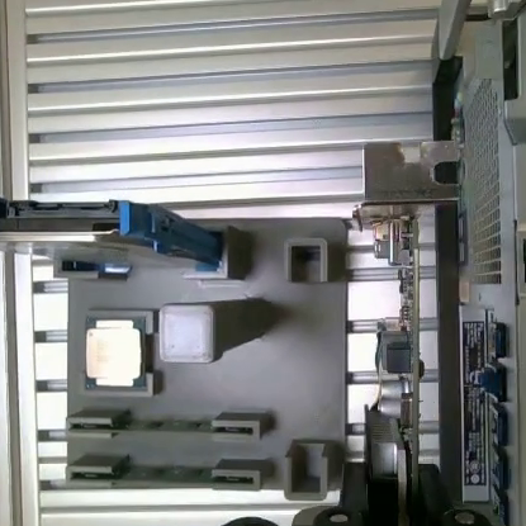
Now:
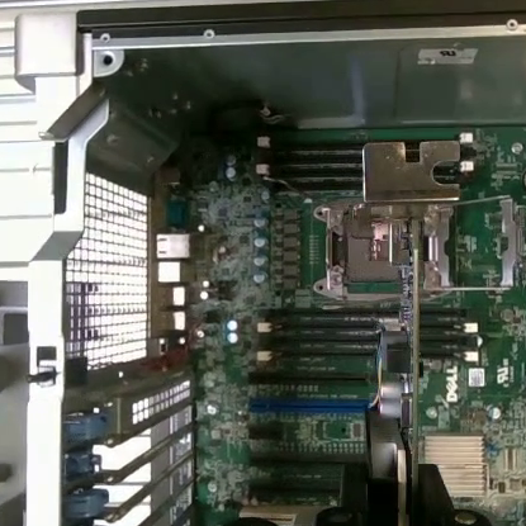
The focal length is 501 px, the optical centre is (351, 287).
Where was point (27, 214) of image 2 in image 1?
[279, 147]
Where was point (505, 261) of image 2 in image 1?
out of view
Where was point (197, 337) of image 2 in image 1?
hidden
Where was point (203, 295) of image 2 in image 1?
hidden
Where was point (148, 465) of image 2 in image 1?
hidden
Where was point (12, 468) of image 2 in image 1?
[277, 417]
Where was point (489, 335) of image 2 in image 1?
out of view
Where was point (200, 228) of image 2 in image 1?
hidden
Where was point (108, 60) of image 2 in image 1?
out of view
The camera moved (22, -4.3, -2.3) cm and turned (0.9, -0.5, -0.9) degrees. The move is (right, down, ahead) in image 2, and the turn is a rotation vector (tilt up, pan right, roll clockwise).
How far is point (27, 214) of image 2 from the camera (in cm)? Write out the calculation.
Match in image 1: (279, 147)
Lens distortion: small
Without the rotation = (279, 147) rotated by (-0.9, 0.5, 0.9) degrees = (286, 155)
Parallax in x = 286 - 27 = 259 px
Pixels from centre = 286 - 351 = -65 px
Depth = (focal length · move right - pixels from centre · move ahead) / parallax = (501 · 22 - (-65) · (-2.3)) / 259 = (11022 - 149.5) / 259 = 10872.5 / 259 = 42.0 cm
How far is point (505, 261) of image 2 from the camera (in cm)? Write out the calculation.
Match in image 1: out of view, so can't triangulate
Estimated depth ≈ 32.0 cm
